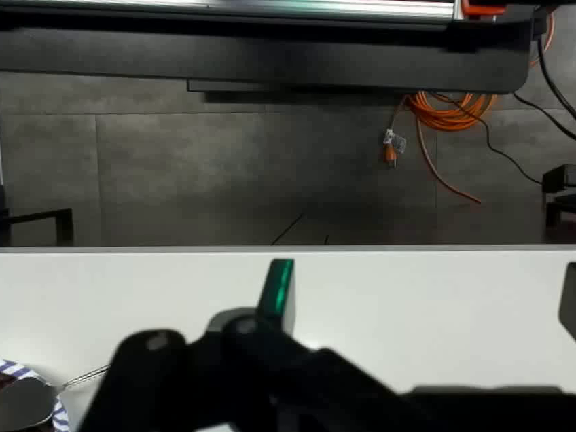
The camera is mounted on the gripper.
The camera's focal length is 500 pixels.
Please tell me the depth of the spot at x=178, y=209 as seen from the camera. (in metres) 1.44m
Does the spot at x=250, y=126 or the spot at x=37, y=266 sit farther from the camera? The spot at x=250, y=126
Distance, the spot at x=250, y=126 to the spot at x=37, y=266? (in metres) 0.93m
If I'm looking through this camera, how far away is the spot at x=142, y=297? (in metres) 0.52m
